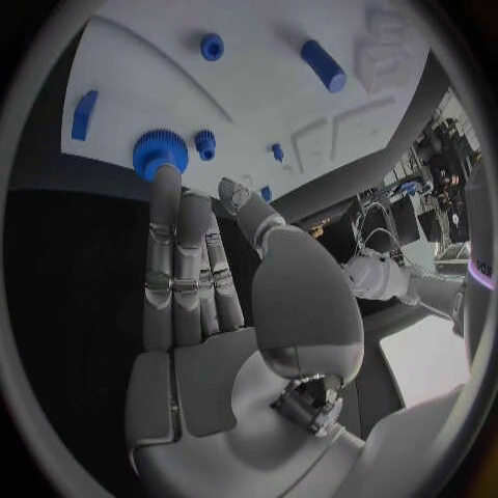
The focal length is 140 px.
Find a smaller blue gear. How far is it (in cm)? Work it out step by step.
Position in the image: (206, 143)
Opposite edges: (204, 130), (204, 160)
Size in the image = 160 - 130 = 30 px
Physical size ≈ 2.6 cm
Distance from the camera = focal length × physical size / size in the image = 140 × 2.6 / 30 = 12.1 cm
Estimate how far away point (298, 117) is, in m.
0.129
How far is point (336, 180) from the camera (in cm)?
34.1
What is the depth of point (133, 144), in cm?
9.6
